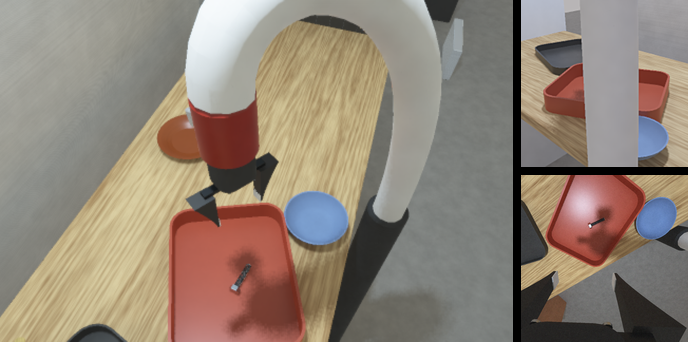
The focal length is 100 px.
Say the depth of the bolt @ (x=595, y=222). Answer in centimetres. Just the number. 36
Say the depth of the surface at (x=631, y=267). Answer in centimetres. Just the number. 142
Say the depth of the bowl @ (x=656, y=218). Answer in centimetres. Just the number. 39
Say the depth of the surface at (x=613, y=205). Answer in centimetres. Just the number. 36
